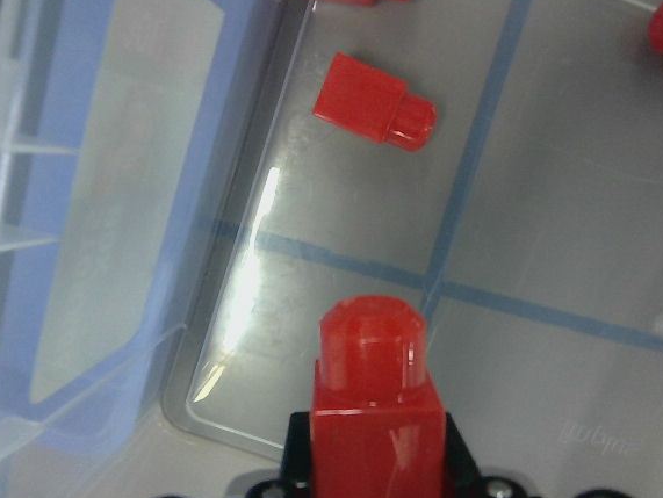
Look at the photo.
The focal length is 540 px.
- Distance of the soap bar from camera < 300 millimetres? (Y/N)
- The camera can't see the soap bar from here.
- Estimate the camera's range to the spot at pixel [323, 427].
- It's 128 millimetres away.
